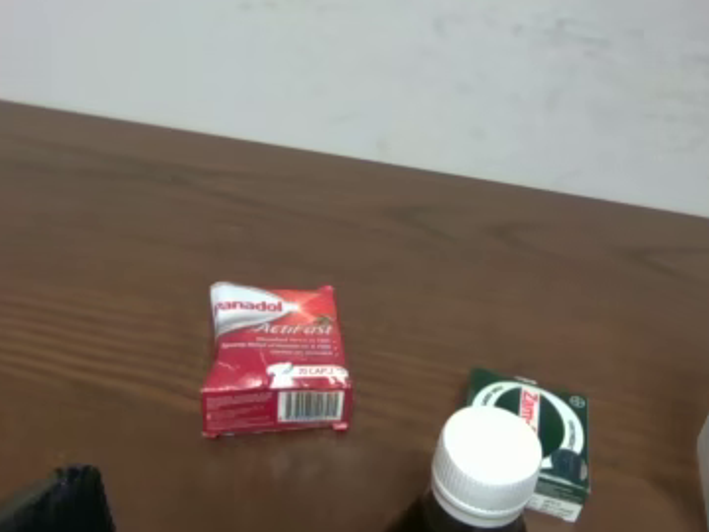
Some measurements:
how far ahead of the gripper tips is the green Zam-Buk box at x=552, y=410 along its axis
The forward offset of the green Zam-Buk box at x=552, y=410 from the gripper's fingertips along the tool axis is 0.183 meters.

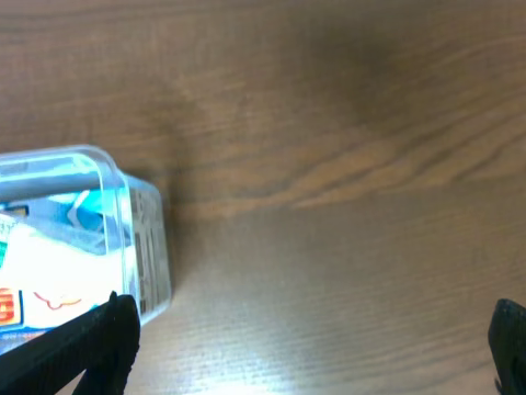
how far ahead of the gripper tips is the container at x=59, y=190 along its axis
The forward offset of the container at x=59, y=190 from the gripper's fingertips along the tool axis is 0.181 meters.

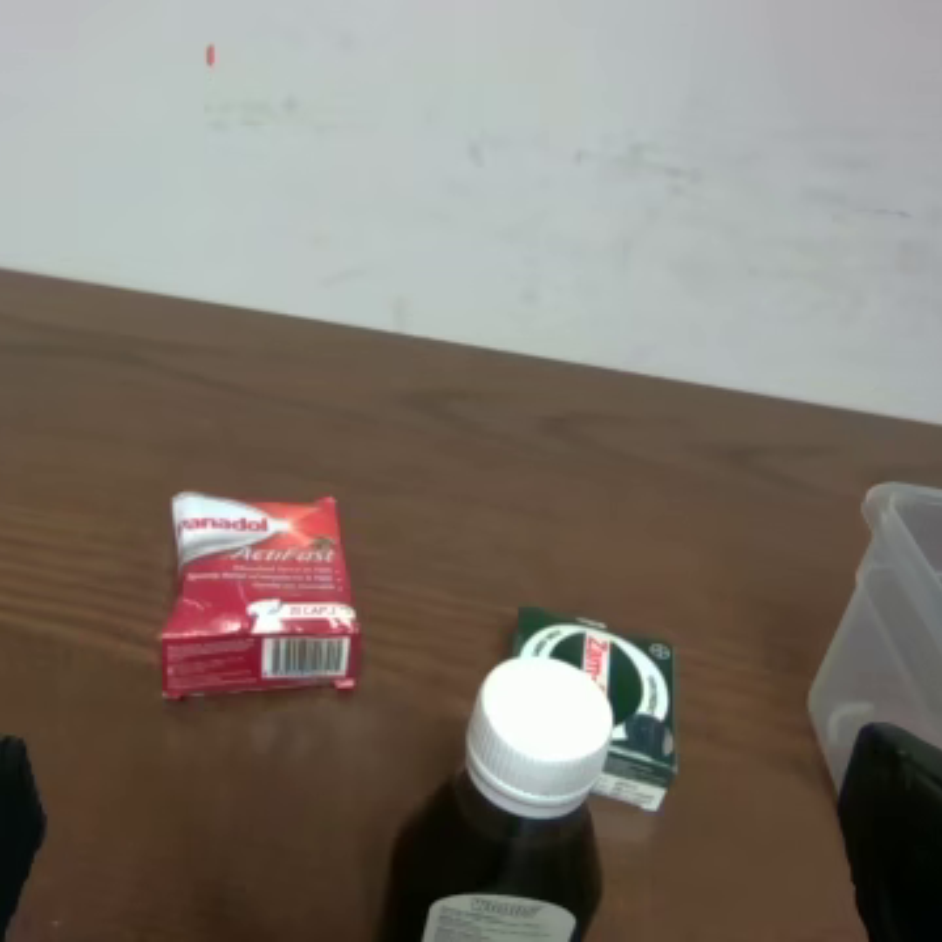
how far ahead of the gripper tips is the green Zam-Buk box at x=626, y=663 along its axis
The forward offset of the green Zam-Buk box at x=626, y=663 from the gripper's fingertips along the tool axis is 0.184 meters.

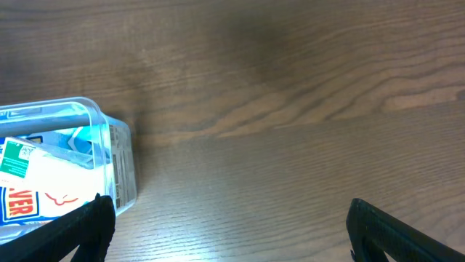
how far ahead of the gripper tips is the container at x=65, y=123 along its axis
The forward offset of the container at x=65, y=123 from the gripper's fingertips along the tool axis is 0.178 meters.

